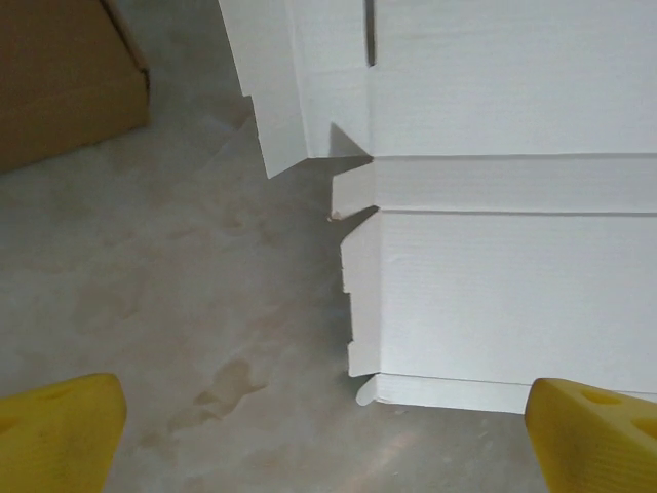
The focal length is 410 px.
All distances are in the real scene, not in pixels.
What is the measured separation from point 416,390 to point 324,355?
0.07 m

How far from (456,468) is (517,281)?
0.576ft

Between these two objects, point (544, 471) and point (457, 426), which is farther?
point (457, 426)

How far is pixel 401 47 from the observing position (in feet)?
0.54

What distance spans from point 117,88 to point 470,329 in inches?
9.82

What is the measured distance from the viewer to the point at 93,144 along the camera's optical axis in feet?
0.85

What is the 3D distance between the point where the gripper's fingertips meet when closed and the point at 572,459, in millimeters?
51

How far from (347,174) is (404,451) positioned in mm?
217

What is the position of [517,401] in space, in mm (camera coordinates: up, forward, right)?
(-100, 266, 130)

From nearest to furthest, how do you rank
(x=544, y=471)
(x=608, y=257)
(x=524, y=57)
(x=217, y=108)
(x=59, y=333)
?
(x=544, y=471) < (x=524, y=57) < (x=608, y=257) < (x=59, y=333) < (x=217, y=108)

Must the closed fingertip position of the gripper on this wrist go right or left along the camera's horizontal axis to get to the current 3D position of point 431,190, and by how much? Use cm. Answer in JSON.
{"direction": "right", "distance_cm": 5.4}

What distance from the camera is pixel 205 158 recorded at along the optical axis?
287 millimetres

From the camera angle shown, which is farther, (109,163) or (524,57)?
(109,163)

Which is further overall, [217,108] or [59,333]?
[217,108]

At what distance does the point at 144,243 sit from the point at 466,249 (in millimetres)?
196

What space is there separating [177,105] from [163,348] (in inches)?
6.64

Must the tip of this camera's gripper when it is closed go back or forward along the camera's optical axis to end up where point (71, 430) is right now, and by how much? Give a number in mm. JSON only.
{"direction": "back", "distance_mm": 18}

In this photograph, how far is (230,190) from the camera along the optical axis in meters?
0.29

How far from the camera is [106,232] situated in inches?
9.88

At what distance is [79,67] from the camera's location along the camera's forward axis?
0.22 meters

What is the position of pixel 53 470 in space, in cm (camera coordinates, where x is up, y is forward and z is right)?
(-4.0, 7.2, -4.8)

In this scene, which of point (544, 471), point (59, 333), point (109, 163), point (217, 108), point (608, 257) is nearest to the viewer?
point (544, 471)

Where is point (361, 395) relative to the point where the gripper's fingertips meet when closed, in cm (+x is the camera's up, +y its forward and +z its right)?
(-7.0, 19.3, 2.8)

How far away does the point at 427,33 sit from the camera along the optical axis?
16.0 centimetres

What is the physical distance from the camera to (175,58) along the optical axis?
0.29 metres

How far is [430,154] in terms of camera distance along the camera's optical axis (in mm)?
191

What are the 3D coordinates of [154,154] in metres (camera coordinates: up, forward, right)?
(0.065, 0.273, -0.114)
